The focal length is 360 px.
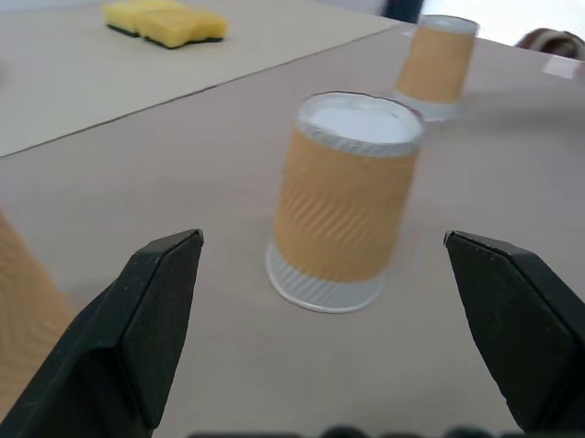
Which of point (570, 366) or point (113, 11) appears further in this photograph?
point (113, 11)

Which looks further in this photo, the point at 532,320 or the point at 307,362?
the point at 307,362

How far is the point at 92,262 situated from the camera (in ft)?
0.581

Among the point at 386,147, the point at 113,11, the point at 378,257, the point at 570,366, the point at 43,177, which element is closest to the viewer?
the point at 570,366

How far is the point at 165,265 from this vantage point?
76mm

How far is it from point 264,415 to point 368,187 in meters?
0.095

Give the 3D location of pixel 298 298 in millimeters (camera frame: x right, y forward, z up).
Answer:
(3, 173, -38)

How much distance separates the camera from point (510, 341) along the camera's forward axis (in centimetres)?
7.3

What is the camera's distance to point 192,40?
47.2 cm

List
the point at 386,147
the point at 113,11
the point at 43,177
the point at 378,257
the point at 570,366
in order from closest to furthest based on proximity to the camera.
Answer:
the point at 570,366
the point at 386,147
the point at 378,257
the point at 43,177
the point at 113,11

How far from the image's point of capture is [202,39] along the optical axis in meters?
0.477

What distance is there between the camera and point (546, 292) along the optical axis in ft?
0.219

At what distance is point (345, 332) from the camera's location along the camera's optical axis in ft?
0.533

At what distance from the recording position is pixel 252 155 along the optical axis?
0.889ft

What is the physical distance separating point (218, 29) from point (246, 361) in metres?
0.459

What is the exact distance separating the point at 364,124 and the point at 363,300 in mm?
83

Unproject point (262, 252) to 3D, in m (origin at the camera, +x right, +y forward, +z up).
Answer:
(-0.016, 0.198, -0.018)

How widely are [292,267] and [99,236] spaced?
0.342ft

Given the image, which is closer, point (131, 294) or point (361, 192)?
point (131, 294)

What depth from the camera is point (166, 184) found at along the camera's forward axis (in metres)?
0.233

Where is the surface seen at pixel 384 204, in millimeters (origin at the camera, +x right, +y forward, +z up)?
(39, 154, 6)

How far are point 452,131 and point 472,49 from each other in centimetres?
8.4

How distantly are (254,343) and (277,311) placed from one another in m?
0.020
